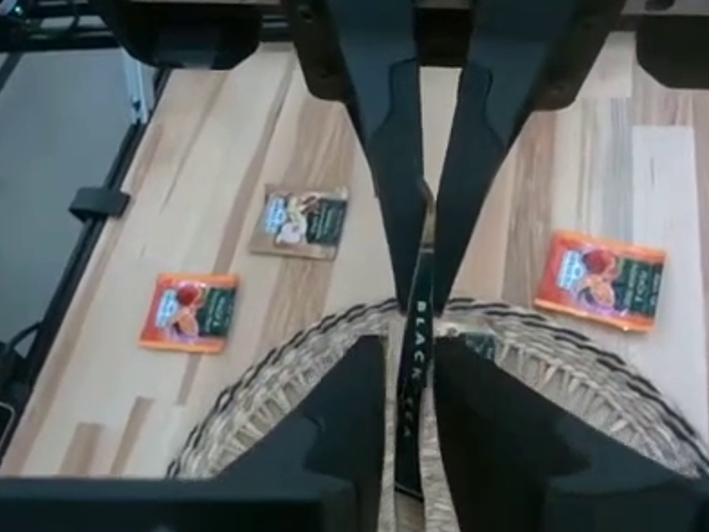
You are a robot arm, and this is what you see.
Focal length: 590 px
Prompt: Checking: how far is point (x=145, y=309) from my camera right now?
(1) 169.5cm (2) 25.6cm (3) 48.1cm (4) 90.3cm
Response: (3) 48.1cm

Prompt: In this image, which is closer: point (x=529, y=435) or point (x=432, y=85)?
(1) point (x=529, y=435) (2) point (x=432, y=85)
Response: (1) point (x=529, y=435)

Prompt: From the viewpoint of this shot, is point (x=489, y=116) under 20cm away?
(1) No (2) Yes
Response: (2) Yes

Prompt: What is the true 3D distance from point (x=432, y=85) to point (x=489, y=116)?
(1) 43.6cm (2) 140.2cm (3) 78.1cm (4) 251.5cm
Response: (1) 43.6cm

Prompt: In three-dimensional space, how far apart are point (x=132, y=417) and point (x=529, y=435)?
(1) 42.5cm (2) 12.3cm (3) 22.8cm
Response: (1) 42.5cm

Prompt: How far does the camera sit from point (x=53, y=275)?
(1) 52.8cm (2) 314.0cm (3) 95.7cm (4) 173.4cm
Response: (1) 52.8cm

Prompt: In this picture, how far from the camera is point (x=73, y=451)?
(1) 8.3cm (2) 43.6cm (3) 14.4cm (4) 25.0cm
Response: (2) 43.6cm

